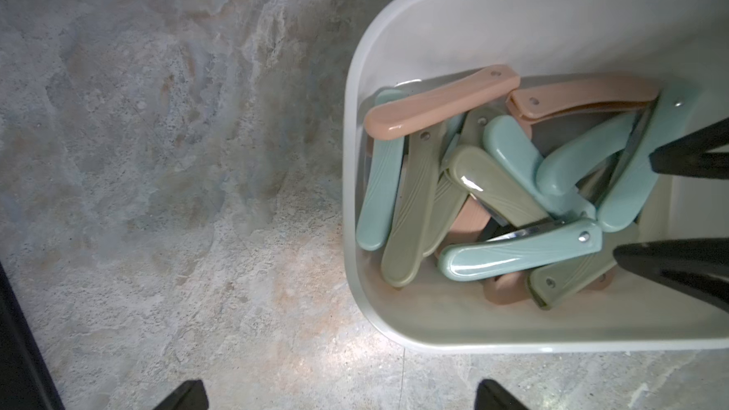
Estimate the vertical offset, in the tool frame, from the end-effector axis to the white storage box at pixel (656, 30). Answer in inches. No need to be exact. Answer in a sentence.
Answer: The TCP, moving up or down in the tool frame to center on the white storage box at pixel (656, 30), needs to go 4 in up.
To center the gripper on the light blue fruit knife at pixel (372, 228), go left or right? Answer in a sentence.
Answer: In this image, the light blue fruit knife at pixel (372, 228) sits on the gripper's right.
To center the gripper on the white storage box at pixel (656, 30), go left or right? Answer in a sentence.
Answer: In this image, the white storage box at pixel (656, 30) sits on the gripper's right.
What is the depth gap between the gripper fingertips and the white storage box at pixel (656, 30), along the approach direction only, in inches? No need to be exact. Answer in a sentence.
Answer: Projected onto the approach axis, the distance from the fingertips to the white storage box at pixel (656, 30) comes to 4 in.
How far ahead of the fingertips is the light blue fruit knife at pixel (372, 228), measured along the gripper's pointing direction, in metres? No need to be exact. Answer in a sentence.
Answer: The remaining forward travel before the fingers are even with the light blue fruit knife at pixel (372, 228) is 0.09 m.
